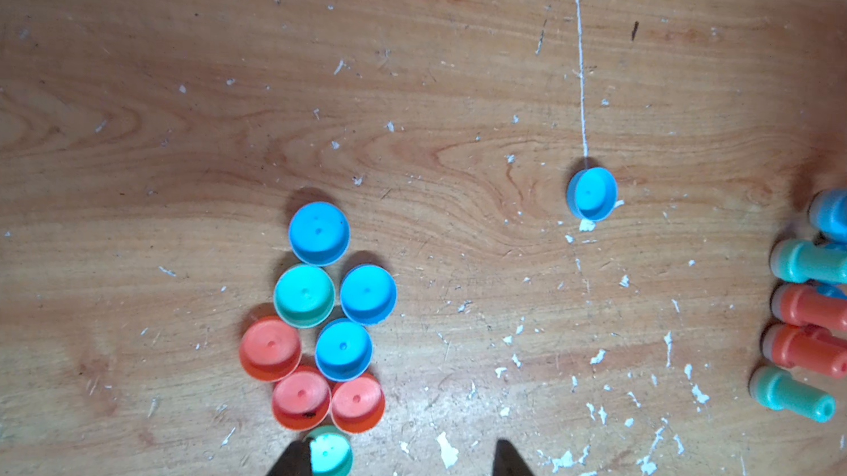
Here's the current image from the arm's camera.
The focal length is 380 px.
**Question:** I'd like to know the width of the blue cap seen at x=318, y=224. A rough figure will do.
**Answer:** 3 cm.

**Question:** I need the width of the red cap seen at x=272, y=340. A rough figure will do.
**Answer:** 3 cm.

